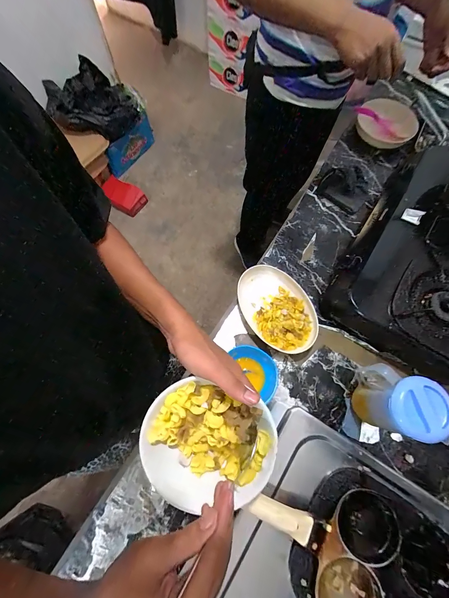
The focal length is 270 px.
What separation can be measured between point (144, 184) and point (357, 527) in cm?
206.4

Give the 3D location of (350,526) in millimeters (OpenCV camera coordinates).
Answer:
(198, 357, 417)

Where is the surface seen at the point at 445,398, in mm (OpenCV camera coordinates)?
(366, 165, 440)

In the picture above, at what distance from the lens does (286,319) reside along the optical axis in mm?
645

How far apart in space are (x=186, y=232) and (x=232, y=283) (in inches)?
20.17

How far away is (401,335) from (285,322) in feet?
0.819

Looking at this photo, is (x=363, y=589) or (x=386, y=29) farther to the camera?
(x=386, y=29)

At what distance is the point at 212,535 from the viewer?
8.54 inches

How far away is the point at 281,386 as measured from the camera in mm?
628

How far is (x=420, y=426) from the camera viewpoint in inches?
16.89

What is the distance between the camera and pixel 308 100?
0.751m

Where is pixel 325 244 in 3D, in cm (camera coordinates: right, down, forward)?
(28.8, -15.5, 75.8)

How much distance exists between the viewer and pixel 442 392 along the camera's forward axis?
44.7 cm

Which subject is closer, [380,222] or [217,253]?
[380,222]

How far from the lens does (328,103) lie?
776 mm

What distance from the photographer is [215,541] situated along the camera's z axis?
215 mm

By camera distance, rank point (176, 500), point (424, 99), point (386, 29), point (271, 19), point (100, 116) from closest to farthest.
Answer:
1. point (176, 500)
2. point (386, 29)
3. point (271, 19)
4. point (424, 99)
5. point (100, 116)

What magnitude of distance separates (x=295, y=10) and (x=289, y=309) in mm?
629

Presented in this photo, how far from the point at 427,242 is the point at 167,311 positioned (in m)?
0.655

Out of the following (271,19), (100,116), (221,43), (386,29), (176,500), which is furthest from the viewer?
(221,43)

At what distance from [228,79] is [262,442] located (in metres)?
2.853

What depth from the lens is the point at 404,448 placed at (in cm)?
59.4

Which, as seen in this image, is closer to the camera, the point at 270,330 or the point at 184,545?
the point at 184,545
